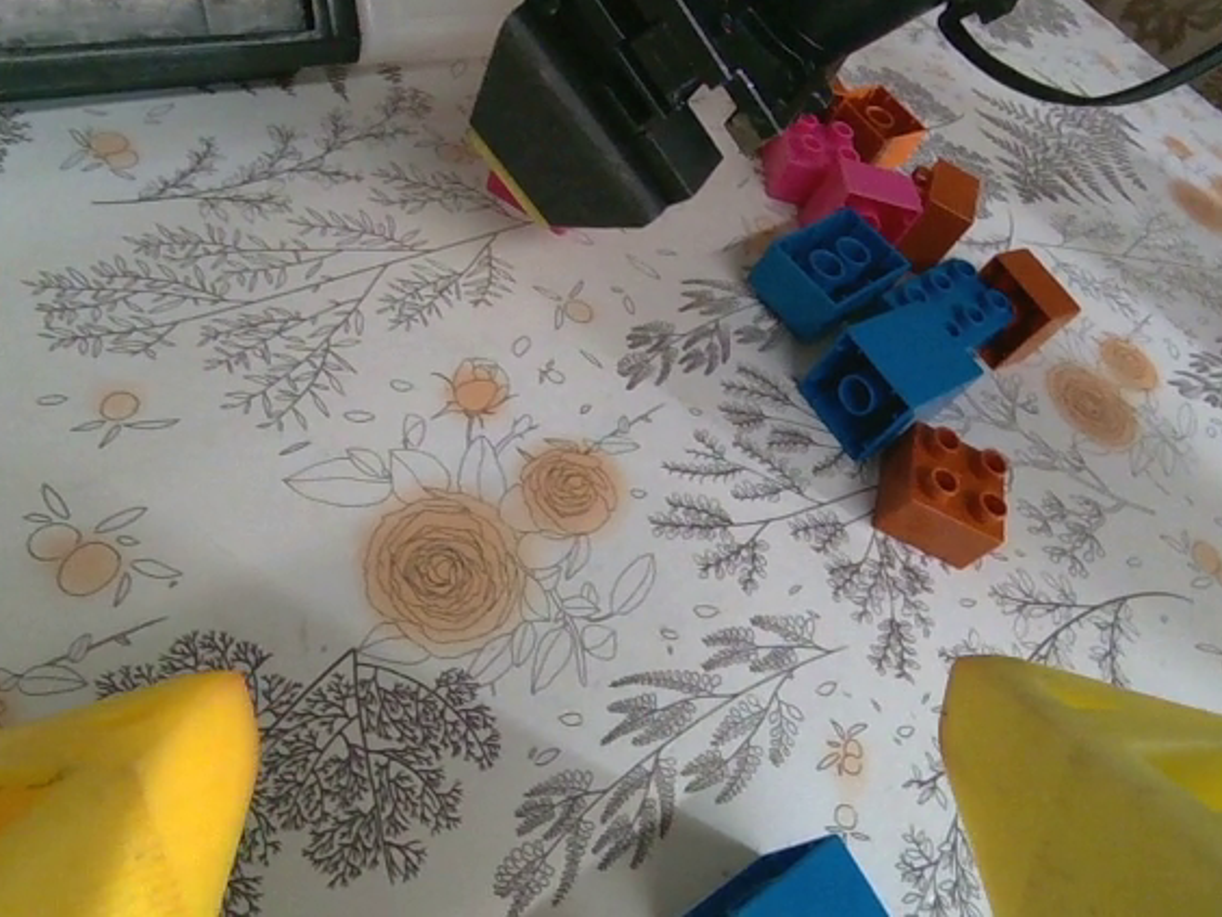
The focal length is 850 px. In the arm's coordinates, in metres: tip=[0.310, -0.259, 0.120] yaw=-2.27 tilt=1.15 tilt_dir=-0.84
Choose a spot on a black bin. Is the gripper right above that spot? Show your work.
Black bin: at (141, 50)
Spot straight below the gripper: (445, 871)
Offset right in the picture: about -0.111 m
Offset up in the picture: about 0.191 m
Picture right, in the arm's axes = (cos(yaw), sin(yaw)) = (cos(-2.27), sin(-2.27)) = (-0.644, -0.765)
Picture up, in the arm's axes = (-sin(yaw), cos(yaw)) = (0.765, -0.644)
Move = offset right * picture right + offset up * picture up = -0.111 * (-0.644, -0.765) + 0.191 * (0.765, -0.644) = (0.218, -0.038) m
Target = tip + move = (0.310, -0.259) + (0.218, -0.038) = (0.528, -0.297) m
Distance to move = sqrt(0.218^2 + (-0.038)^2) = 0.221 m
Lined up (within 0.02 m)? 0.221 >= 0.02, so no
